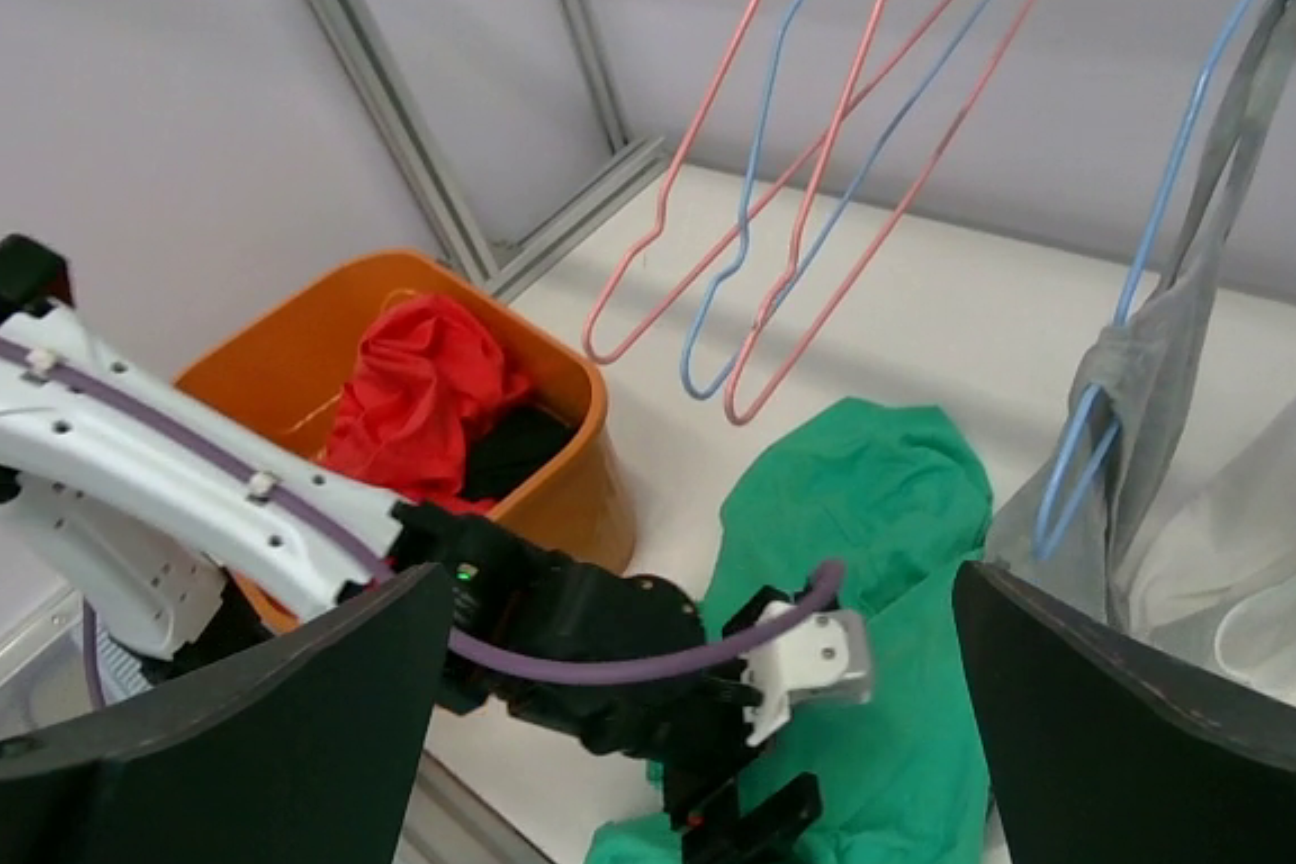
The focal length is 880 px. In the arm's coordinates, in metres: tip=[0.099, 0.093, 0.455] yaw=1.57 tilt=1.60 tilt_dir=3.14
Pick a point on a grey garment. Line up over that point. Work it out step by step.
Grey garment: pixel (1141, 358)
Going straight down, the gripper lands: below the picture
Offset right in the picture ~ 0.129 m
Offset up in the picture ~ 0.142 m
Picture right, in the arm's axes = (cos(yaw), sin(yaw)) = (cos(1.57), sin(1.57)) = (0.001, 1.000)
Picture up, in the arm's axes = (-sin(yaw), cos(yaw)) = (-1.000, 0.001)
Move = offset right * picture right + offset up * picture up = 0.129 * (0.001, 1.000) + 0.142 * (-1.000, 0.001) = (-0.142, 0.129) m
Target = tip + move = (0.099, 0.093) + (-0.142, 0.129) = (-0.043, 0.222) m
Length of the move = sqrt((-0.142)**2 + 0.129**2) = 0.192 m
Lined up before the move (within 0.02 m)? 0.192 >= 0.02, so no
